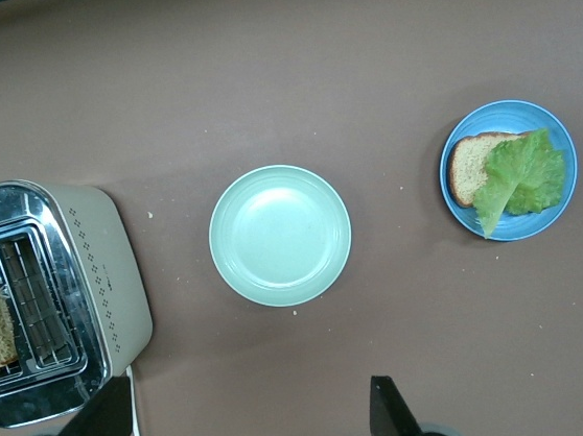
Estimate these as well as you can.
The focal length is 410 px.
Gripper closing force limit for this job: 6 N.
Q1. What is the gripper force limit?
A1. 6 N

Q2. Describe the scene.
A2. A brownish-grey surface with a few crumbs holds an empty pale green plate in the middle and a blue plate with bread and lettuce on the right. A white and silver toaster with bread in a slot is at the left. Dark gripper fingers show at the bottom edge.

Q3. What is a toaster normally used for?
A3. It is used for browning and heating slices of bread.

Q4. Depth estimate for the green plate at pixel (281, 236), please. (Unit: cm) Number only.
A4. 58.5

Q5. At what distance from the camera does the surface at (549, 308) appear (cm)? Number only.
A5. 61.8

